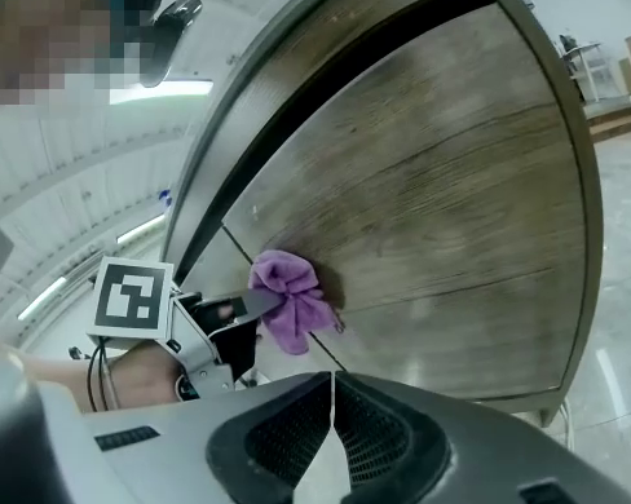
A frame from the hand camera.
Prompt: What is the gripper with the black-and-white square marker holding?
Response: A purple cloth

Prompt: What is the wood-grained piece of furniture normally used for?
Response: It is normally used for storing items.

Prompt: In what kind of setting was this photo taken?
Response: The photo was taken in a bright indoor space with strip lights on a pale ceiling.

Prompt: distance from the spot at pixel 495,239 to the cloth at pixel 292,295, in cm? Number only.
Response: 21.8

